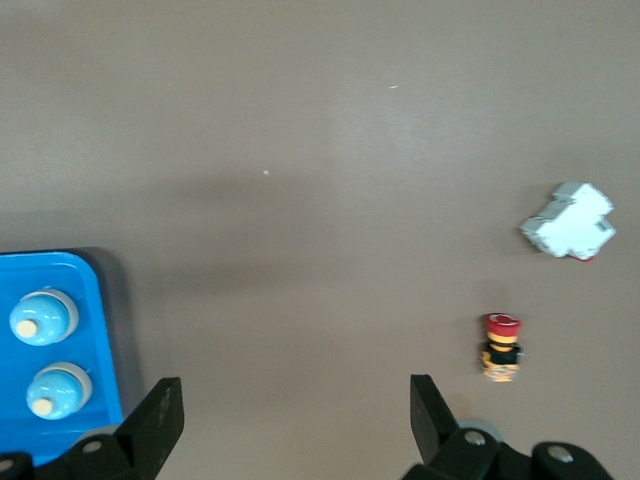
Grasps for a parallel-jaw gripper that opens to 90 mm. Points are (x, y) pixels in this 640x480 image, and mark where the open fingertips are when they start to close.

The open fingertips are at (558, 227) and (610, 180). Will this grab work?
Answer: No

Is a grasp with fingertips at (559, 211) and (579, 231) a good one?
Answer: No

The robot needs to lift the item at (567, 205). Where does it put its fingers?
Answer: [[536, 251], [572, 178]]

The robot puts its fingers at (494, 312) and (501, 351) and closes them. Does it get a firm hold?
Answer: No

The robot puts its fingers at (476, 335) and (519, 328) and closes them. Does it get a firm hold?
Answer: Yes

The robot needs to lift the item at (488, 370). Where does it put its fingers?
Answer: [[475, 344], [522, 345]]

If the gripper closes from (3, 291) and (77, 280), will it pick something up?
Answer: No

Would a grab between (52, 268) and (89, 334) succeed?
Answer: No

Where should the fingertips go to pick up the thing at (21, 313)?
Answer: [[25, 284], [70, 345]]

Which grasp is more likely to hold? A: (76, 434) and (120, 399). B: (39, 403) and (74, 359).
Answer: B

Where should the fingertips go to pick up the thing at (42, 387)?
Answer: [[36, 364], [93, 406]]

